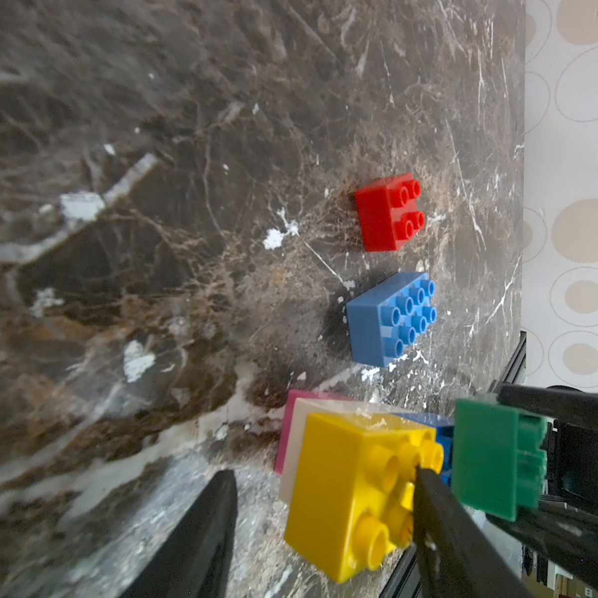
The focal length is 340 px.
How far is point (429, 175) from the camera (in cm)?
25.3
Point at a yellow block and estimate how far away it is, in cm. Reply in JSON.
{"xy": [365, 451], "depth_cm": 8.4}
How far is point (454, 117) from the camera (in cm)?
29.4
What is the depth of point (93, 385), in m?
0.085
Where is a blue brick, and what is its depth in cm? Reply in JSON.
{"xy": [388, 316], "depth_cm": 16.2}
